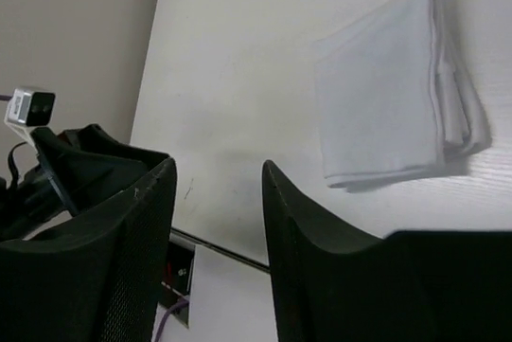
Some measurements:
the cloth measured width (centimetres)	16.4
